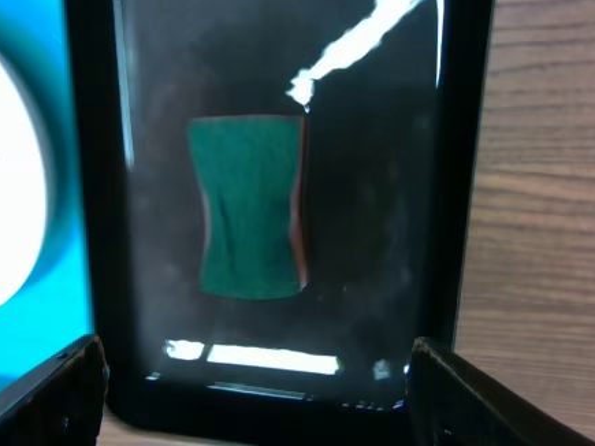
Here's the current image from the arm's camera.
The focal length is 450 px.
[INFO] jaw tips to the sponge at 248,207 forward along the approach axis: 152 mm
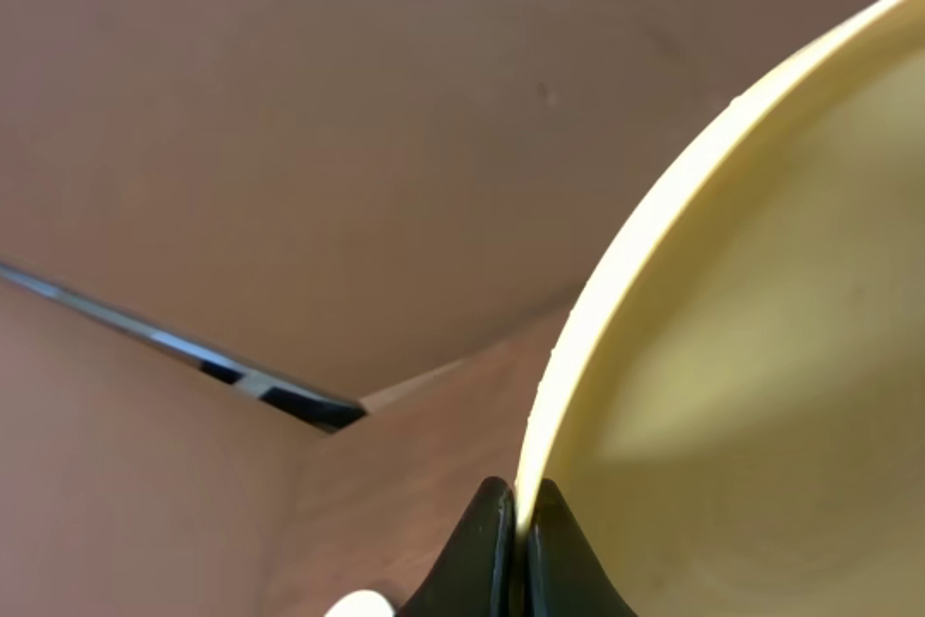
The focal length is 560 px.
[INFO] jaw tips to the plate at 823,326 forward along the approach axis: 13 mm
